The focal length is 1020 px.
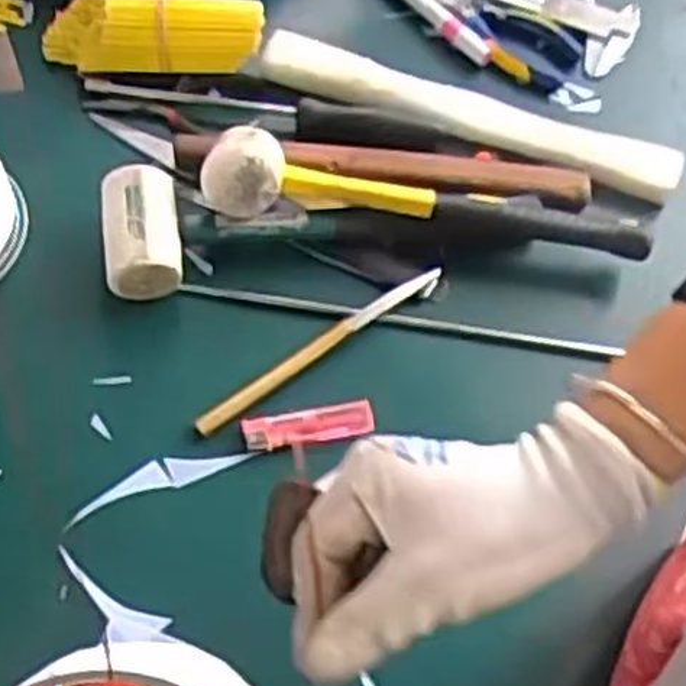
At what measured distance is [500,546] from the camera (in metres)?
0.35

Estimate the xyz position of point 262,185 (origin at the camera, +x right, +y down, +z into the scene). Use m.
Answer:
(-0.051, -0.099, 0.641)

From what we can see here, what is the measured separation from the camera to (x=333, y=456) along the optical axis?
61.0 cm

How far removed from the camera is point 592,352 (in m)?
0.67

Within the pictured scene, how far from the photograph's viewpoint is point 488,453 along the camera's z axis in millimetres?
380

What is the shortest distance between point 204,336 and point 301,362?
0.07m

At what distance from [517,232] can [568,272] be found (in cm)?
5.6

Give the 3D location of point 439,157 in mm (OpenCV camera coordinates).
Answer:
(66, -128, 712)

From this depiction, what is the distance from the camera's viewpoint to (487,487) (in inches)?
14.30

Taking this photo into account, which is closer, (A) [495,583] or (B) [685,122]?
(A) [495,583]

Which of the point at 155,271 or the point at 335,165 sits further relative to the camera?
the point at 335,165

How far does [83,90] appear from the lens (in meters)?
0.73

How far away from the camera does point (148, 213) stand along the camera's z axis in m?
0.63

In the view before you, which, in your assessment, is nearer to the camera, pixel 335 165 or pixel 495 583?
pixel 495 583

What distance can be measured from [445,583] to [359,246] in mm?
363

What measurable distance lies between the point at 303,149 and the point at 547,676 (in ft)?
1.21

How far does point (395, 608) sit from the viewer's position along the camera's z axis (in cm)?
35.7

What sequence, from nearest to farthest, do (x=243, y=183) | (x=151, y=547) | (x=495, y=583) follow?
(x=495, y=583) < (x=151, y=547) < (x=243, y=183)

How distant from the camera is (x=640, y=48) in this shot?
0.79 m

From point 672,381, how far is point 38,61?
559 millimetres

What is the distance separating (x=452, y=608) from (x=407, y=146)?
432mm

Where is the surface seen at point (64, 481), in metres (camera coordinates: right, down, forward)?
(-0.165, 0.082, 0.594)

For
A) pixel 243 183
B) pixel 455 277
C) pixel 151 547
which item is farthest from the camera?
pixel 455 277
